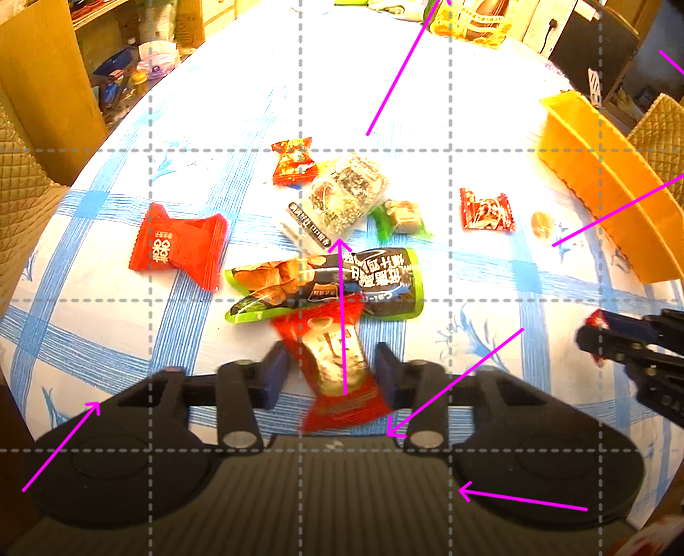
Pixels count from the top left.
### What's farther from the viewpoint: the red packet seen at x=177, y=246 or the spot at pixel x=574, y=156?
The spot at pixel x=574, y=156

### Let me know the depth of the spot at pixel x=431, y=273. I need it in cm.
Approx. 21 centimeters

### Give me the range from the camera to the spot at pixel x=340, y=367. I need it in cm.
Approx. 14 centimeters

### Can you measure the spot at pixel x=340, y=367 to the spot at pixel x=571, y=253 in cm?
Approx. 25 centimeters

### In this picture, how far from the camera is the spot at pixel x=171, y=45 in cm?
Approx. 75 centimeters

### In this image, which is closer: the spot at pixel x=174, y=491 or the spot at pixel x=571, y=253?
The spot at pixel x=174, y=491

